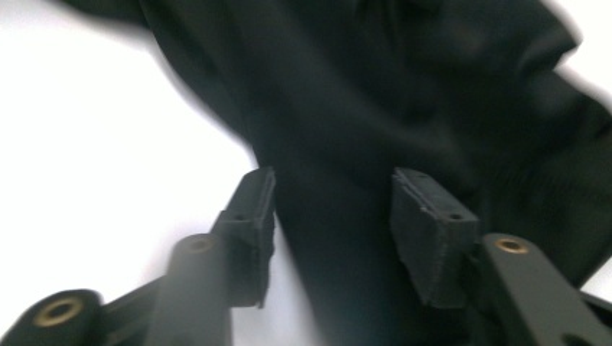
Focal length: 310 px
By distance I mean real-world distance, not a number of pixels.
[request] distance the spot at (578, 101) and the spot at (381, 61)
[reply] It's about 8.8 cm.
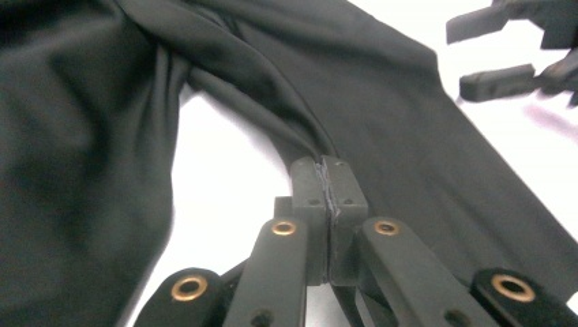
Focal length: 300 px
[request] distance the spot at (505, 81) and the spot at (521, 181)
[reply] It's about 6.6 cm.
